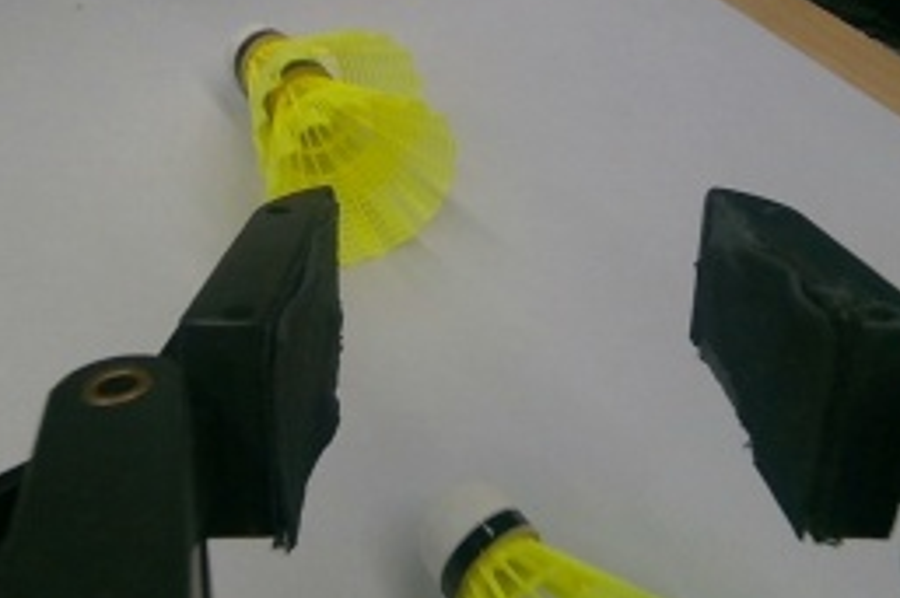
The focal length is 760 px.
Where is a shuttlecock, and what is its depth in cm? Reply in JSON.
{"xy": [351, 134], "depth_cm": 25.8}
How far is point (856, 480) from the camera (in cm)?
7.2
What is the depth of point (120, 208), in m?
0.26
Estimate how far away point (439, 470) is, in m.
0.21
